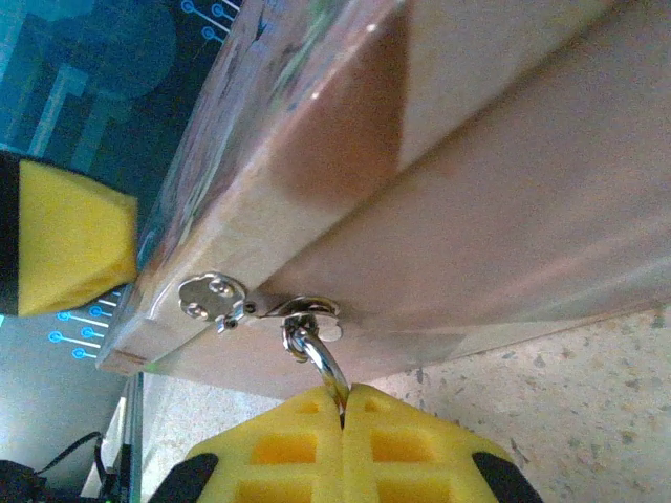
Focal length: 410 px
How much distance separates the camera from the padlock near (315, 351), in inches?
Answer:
3.5 in.
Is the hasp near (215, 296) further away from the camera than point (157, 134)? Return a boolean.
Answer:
False
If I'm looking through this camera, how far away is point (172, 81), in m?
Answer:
0.620 m.
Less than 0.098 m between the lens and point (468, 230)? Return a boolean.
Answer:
True
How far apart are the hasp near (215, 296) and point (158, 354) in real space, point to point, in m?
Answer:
0.057 m.
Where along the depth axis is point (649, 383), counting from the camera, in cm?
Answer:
8.1 cm.
